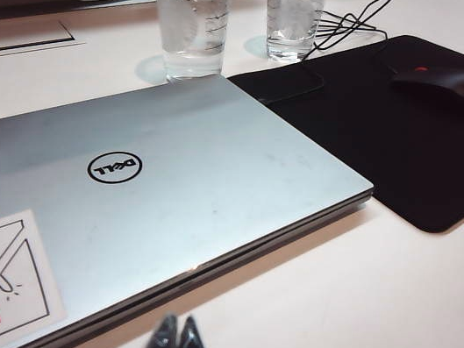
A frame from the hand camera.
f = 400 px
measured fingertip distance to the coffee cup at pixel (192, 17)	37.2 cm
